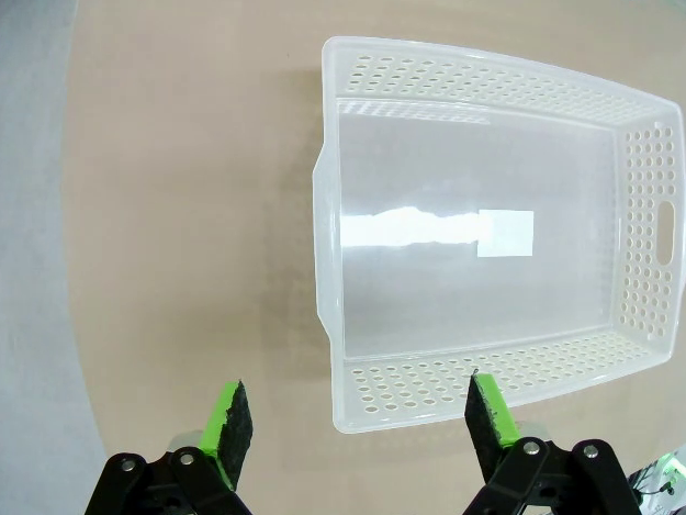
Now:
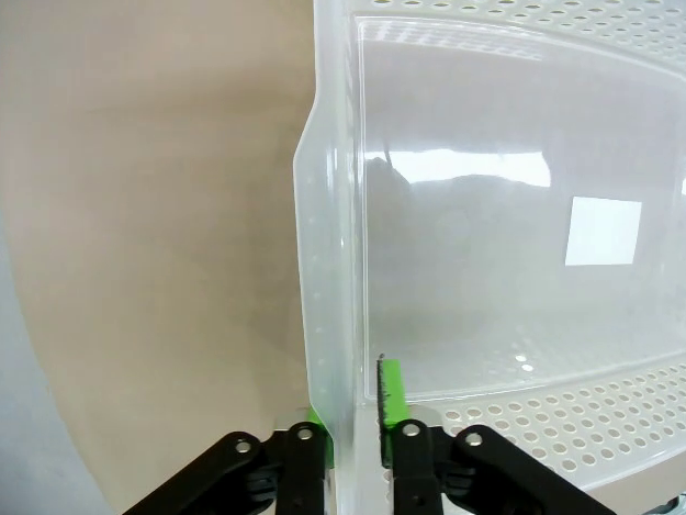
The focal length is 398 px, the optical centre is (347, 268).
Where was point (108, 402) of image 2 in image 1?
[138, 377]
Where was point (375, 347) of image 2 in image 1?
[349, 317]
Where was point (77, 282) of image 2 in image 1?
[127, 274]
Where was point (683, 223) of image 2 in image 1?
[571, 225]
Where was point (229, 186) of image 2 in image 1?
[252, 205]
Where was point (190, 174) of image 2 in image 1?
[225, 196]
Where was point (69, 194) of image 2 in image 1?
[129, 207]
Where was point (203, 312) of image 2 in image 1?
[227, 294]
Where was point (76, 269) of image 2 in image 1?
[128, 264]
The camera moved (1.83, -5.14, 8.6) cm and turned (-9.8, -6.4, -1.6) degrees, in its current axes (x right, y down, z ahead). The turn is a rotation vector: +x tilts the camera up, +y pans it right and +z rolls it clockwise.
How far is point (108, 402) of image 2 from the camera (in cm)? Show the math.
Same point in image 1: (138, 377)
Lens distortion: too large to triangulate
Depth by eye ~ 20.3 cm
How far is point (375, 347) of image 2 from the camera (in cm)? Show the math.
Same point in image 1: (349, 317)
Lens distortion: small
Without the rotation = (349, 317) rotated by (9.8, 6.4, 1.6) degrees = (393, 249)
Parallax in y = 249 - 347 = -98 px
Pixels from centre = 249 - 268 = -19 px
Depth = (focal length * move down - pixels from centre * move ahead) / parallax = (398 * (-5.14) - (-19) * 8.6) / (-98) = (-2045.72 - (-163.4)) / (-98) = -1882.32 / (-98) = 19.2 cm
